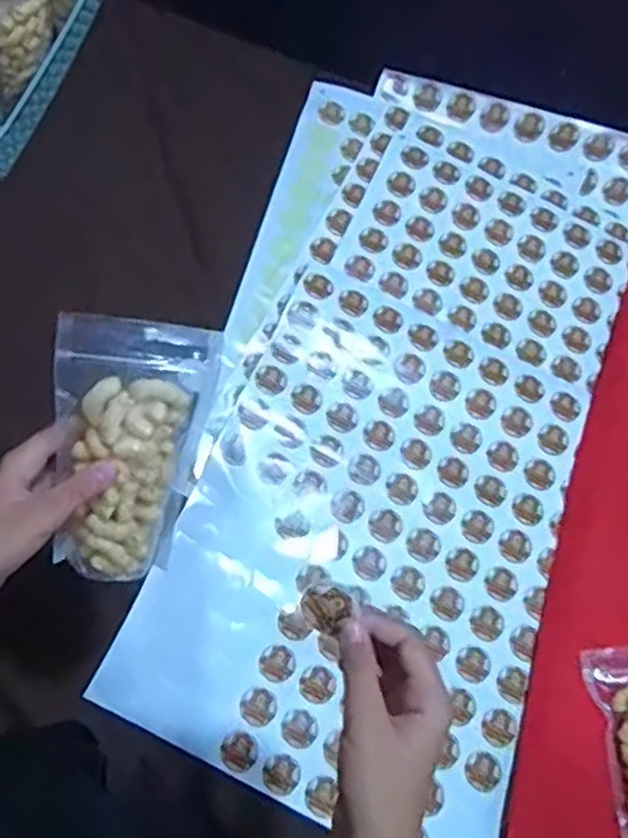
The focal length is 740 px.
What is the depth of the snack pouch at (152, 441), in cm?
45.7
